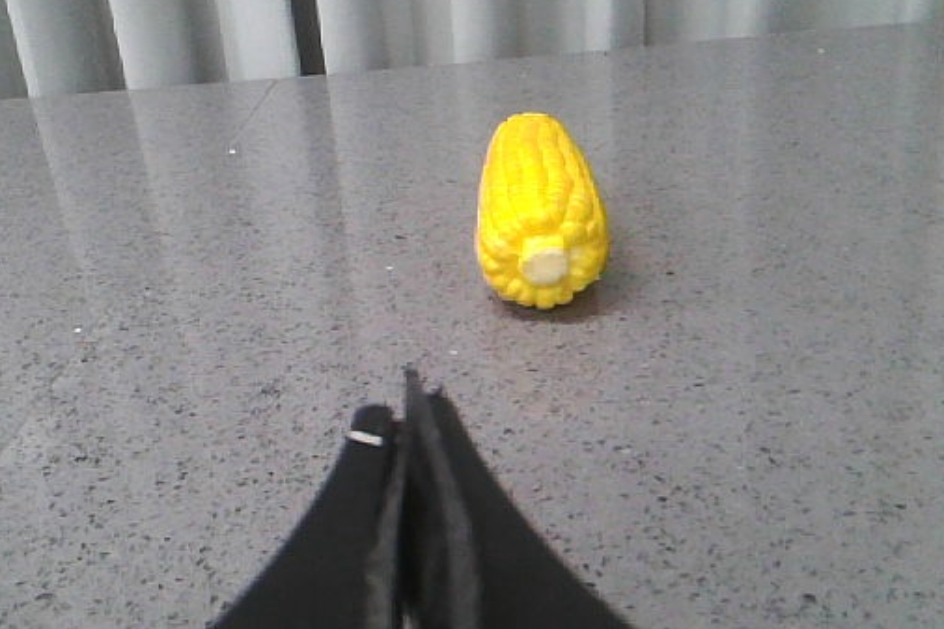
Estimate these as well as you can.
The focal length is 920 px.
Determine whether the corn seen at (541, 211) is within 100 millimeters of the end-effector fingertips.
nope
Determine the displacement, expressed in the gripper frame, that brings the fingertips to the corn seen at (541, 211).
right 50 millimeters, down 44 millimeters, forward 218 millimeters
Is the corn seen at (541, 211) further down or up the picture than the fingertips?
up
